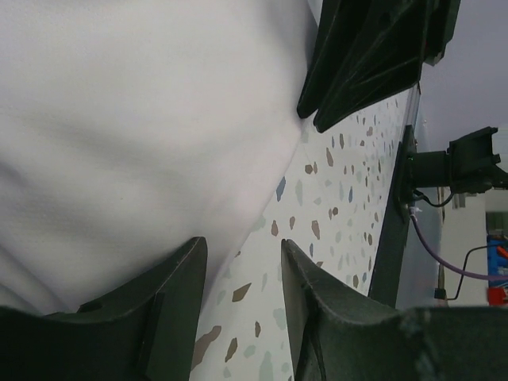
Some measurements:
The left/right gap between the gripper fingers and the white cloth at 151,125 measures 3.7 cm to the left.
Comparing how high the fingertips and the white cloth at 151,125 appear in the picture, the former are lower.
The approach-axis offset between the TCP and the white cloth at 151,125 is 2.8 cm.
